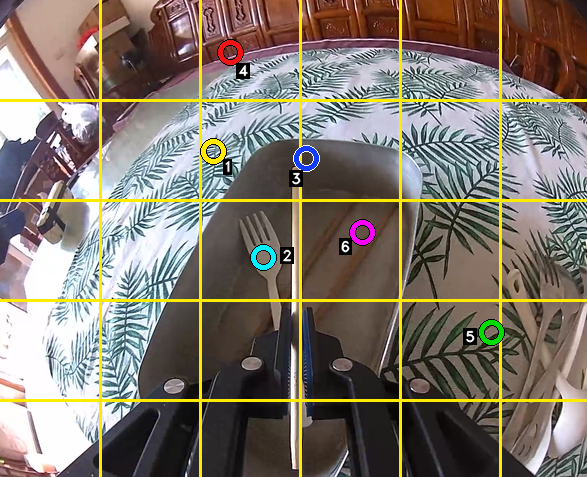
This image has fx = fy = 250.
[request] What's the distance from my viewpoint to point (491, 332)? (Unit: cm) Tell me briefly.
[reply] Maybe 11.6 centimetres.
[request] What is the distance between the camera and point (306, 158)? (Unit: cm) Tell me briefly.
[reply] Estimated at 18.5 centimetres.
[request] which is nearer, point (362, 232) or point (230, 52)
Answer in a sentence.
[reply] That's point (362, 232).
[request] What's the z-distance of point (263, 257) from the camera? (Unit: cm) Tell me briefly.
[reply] 17.8 centimetres.
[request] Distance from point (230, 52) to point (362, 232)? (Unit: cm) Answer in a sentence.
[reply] I get 146.5 centimetres.
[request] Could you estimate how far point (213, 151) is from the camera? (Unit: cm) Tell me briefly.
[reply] 30.0 centimetres, roughly.
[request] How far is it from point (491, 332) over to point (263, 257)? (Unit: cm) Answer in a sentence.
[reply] It's about 17.1 centimetres.
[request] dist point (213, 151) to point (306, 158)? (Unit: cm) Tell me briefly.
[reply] ~17.0 centimetres
